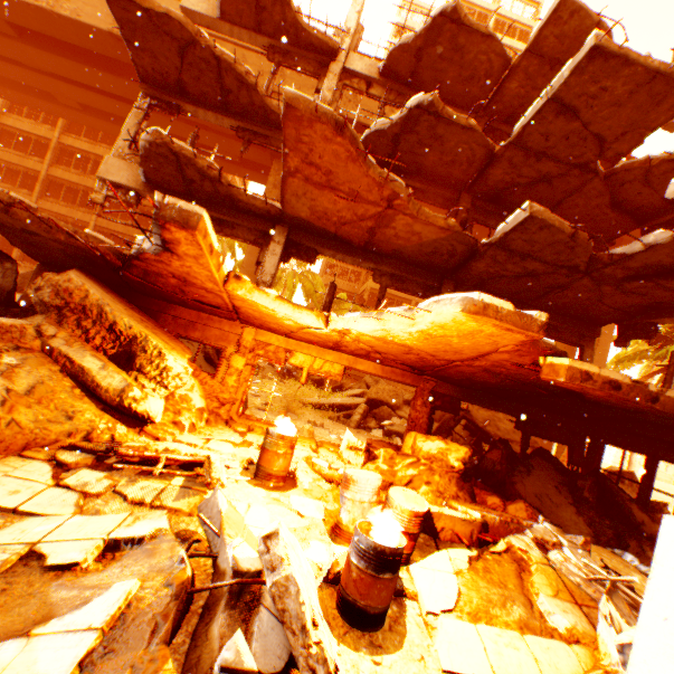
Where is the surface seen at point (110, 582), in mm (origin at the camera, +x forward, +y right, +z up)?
(2592, -1666, -1808)

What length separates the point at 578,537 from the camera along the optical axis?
5.78 m

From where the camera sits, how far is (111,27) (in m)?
18.2

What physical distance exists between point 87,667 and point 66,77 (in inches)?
1269

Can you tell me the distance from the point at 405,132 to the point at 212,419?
28.9 feet

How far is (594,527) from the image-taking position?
23.8ft

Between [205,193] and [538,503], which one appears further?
[205,193]

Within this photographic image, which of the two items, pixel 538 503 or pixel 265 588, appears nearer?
pixel 265 588

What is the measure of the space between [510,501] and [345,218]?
7.28 meters

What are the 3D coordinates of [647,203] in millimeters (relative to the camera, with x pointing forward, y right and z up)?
(9854, 8506, 3629)

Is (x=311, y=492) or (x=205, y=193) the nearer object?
(x=311, y=492)

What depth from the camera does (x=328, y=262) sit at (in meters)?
41.6

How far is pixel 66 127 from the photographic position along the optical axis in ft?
105

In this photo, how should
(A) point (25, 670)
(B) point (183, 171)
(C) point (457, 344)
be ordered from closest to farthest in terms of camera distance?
(A) point (25, 670), (C) point (457, 344), (B) point (183, 171)

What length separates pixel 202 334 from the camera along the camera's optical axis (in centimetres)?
920

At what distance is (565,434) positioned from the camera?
33.4 ft

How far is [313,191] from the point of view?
8253 mm

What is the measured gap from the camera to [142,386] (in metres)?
6.21

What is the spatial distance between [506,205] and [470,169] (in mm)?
1883

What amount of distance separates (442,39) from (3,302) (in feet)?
41.6

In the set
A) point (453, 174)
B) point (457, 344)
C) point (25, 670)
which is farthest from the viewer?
point (453, 174)

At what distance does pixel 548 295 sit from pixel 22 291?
1422cm

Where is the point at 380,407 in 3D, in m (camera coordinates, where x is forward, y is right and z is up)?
(15.43, 1.89, -3.07)
